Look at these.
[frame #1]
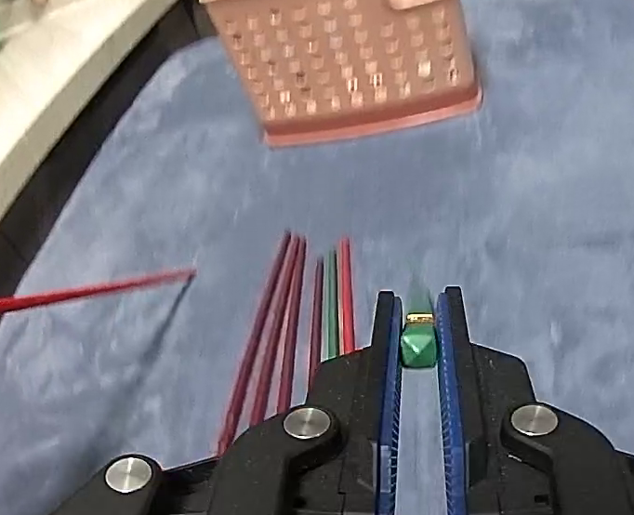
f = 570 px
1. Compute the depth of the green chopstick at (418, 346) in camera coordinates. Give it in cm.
12.1 centimeters.
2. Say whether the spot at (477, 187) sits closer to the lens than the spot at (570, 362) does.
No.
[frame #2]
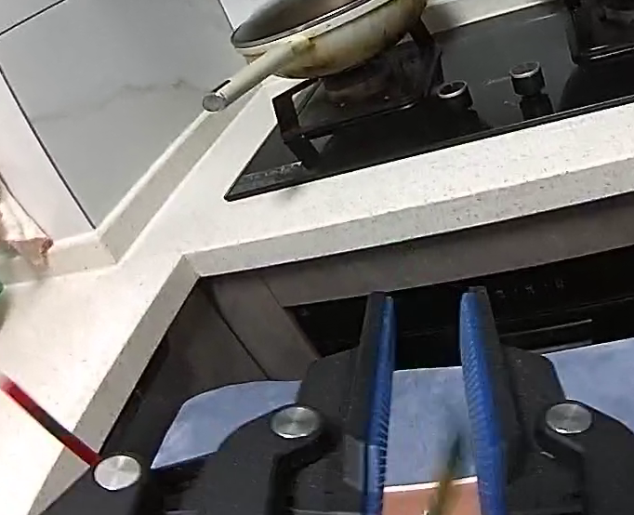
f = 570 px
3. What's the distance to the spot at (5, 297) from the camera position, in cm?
92.5 centimeters.
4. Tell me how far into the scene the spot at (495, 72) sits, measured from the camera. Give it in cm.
73.1 centimeters.
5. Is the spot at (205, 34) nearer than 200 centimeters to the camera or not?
Yes.
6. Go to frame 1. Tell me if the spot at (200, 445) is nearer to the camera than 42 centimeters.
Yes.
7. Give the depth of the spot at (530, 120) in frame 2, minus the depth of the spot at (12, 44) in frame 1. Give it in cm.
-28.9 centimeters.
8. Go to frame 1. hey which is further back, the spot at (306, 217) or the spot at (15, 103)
The spot at (15, 103).
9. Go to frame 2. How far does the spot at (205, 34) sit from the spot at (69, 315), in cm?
61.9 centimeters.
